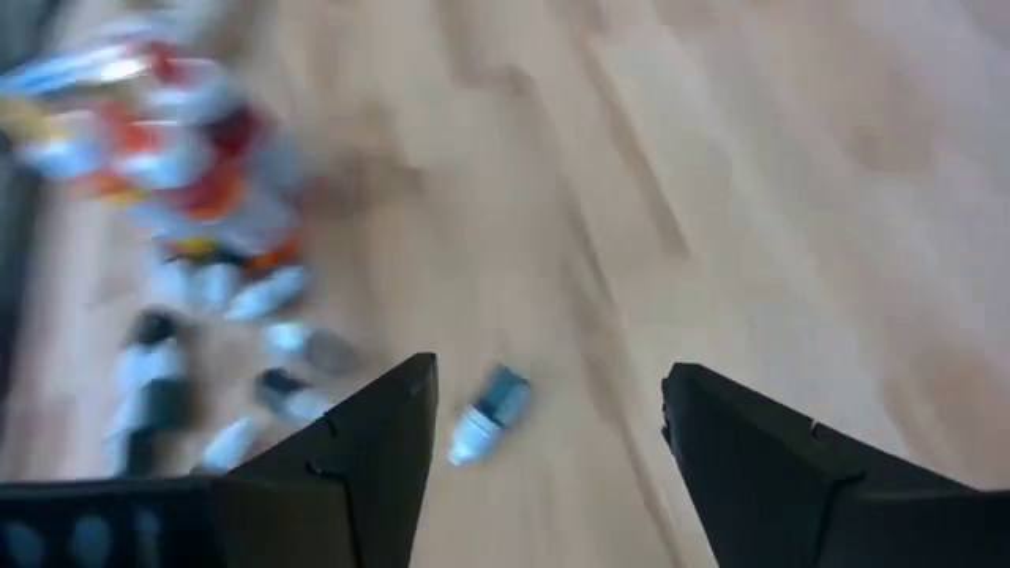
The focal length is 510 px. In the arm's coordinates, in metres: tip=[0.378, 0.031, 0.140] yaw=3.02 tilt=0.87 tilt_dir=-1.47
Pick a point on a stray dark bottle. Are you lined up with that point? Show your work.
Stray dark bottle: pixel (486, 414)
Spot straight below the gripper: (611, 474)
Offset right in the image ≈ -0.053 m
Offset up in the image ≈ 0.026 m
Image right, in the arm's axes = (cos(yaw), sin(yaw)) = (cos(3.02), sin(3.02)) = (-0.993, 0.121)
Image up, in the arm's axes = (-sin(yaw), cos(yaw)) = (-0.121, -0.993)
Move = offset right × image right + offset up × image up = -0.053 × (-0.993, 0.121) + 0.026 × (-0.121, -0.993) = (0.049, -0.032) m
Goal = tip + move = (0.378, 0.031) + (0.049, -0.032) = (0.427, -0.001) m
Length of the move = √(0.049² + (-0.032)²) = 0.059 m
Lined up (within 0.02 m)? 0.059 ≥ 0.02, so no
